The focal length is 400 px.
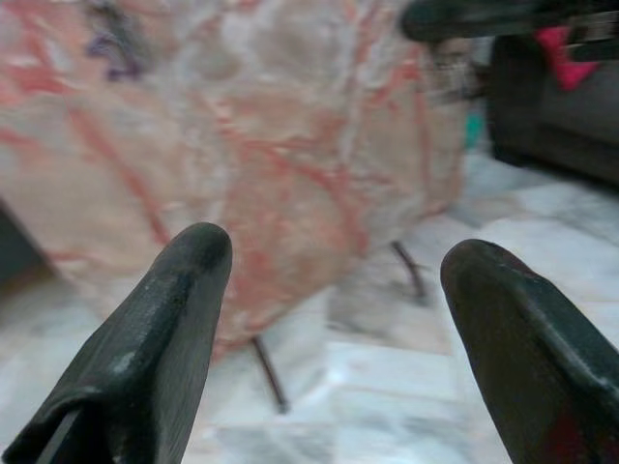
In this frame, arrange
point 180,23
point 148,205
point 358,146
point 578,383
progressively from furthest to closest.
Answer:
point 358,146, point 148,205, point 180,23, point 578,383

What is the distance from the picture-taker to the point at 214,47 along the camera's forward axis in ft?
1.661

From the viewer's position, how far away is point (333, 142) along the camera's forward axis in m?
0.693

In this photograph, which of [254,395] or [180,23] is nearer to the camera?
[180,23]

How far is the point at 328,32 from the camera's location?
596mm

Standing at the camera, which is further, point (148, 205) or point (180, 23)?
point (148, 205)

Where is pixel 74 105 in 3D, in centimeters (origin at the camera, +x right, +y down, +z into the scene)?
(-27.0, -14.3, 44.2)

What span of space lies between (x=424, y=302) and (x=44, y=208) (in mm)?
874

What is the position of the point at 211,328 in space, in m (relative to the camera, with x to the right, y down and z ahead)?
(-0.023, 0.022, 0.089)

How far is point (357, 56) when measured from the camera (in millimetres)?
646

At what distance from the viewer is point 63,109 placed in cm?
43.7

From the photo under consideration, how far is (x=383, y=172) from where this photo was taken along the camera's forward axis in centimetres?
81.0

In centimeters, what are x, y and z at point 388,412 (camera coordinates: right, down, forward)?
(16.1, 38.7, 83.7)

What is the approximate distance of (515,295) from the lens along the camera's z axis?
0.072 meters

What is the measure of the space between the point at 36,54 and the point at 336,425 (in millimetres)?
808

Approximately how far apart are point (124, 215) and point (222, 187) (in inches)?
5.67

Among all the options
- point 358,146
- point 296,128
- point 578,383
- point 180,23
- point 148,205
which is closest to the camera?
point 578,383

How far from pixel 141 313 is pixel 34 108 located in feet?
1.561

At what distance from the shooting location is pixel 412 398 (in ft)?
2.790

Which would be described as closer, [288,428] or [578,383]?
[578,383]

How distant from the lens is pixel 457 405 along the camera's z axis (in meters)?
0.827

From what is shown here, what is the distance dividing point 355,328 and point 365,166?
0.446 metres

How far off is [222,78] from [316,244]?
36.3 cm
